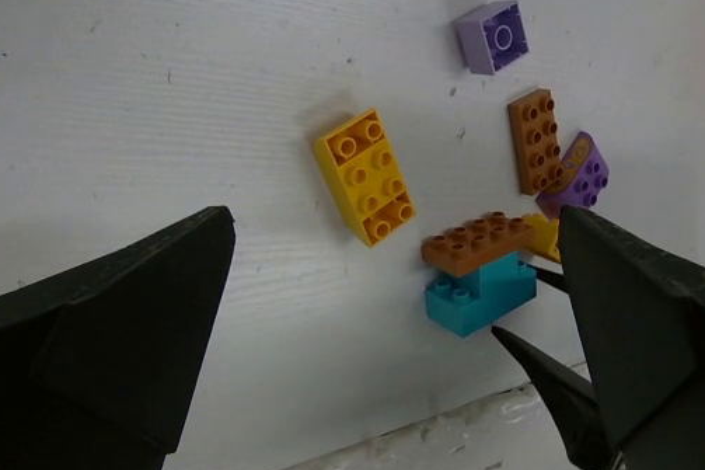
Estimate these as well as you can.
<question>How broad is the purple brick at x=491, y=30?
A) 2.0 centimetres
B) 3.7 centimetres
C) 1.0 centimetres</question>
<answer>B</answer>
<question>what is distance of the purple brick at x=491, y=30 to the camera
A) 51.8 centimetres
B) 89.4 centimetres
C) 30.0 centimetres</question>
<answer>C</answer>
